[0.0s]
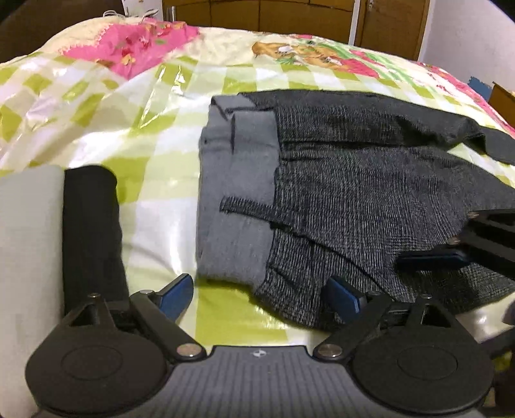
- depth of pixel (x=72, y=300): 10 cm.
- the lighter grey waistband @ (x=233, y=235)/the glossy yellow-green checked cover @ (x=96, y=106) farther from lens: The glossy yellow-green checked cover.
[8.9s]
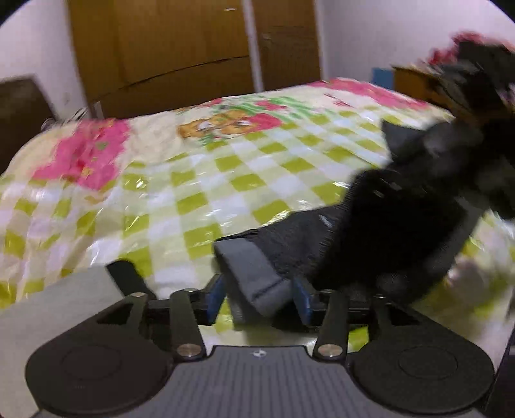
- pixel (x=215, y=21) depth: 162 cm.
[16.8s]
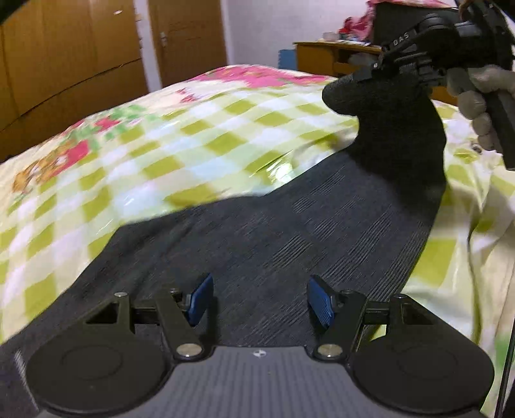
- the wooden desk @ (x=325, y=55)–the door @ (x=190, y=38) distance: 185 cm.
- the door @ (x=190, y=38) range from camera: 211 cm.
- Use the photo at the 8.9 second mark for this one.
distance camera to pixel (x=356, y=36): 201 cm.
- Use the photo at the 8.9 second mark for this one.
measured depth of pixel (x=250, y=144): 59 cm.
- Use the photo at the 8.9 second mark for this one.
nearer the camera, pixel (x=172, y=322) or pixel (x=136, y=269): Pixel (x=172, y=322).
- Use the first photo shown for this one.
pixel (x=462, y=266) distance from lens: 11 cm.
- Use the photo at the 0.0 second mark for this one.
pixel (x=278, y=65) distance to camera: 42 cm.
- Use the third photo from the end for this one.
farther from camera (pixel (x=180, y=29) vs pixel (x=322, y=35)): Pixel (x=322, y=35).
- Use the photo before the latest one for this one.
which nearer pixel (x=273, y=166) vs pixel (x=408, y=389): Pixel (x=408, y=389).
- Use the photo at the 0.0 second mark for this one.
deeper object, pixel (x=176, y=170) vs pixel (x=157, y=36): Pixel (x=157, y=36).
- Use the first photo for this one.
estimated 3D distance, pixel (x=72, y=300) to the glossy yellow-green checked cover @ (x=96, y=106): 24 cm.
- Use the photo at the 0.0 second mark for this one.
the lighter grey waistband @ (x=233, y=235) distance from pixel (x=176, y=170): 9 cm.
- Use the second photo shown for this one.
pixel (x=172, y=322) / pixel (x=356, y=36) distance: 317 cm.
